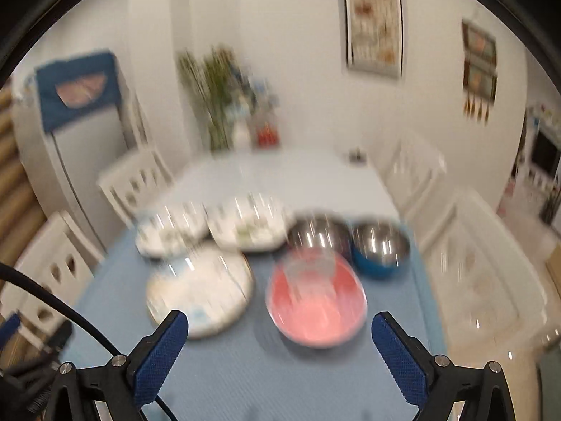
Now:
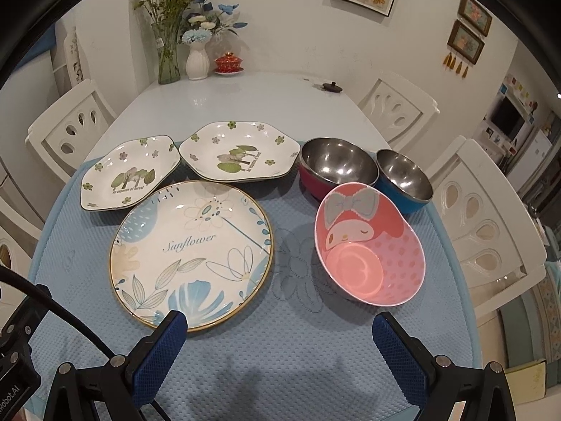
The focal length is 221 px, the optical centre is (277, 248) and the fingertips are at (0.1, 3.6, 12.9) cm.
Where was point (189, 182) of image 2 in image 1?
[210, 244]
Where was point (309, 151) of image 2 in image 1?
[299, 228]
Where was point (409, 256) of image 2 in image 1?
[354, 310]
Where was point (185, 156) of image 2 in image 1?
[210, 223]
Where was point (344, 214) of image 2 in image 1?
[309, 277]
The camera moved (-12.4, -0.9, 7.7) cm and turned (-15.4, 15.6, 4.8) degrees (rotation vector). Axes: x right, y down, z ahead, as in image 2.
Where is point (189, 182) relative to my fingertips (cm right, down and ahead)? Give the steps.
Match in image 1: (210, 244)
Lens distortion: too large to triangulate
Depth by eye ≈ 26.6 cm
Right of the camera ≈ -11.6 cm
Down from the camera ≈ -8.8 cm
Offset = (right, down, depth) - fingertips = (-11.6, -8.8, 26.6) - (0.1, 3.6, 12.9) = (-11.7, -12.4, 13.7) cm
If I closed now, would that point be between the fingertips? no
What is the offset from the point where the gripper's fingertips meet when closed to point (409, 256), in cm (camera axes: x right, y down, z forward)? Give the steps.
Match in image 1: (354, 310)
Lens distortion: too large to triangulate
Depth by eye ≈ 22.3 cm
Right of the camera ≈ 15.3 cm
Down from the camera ≈ 0.9 cm
Offset = (right, down, depth) - fingertips = (15.3, 0.9, 22.3) - (0.1, 3.6, 12.9) = (15.2, -2.7, 9.4) cm
If I closed now, would that point be between the fingertips? no
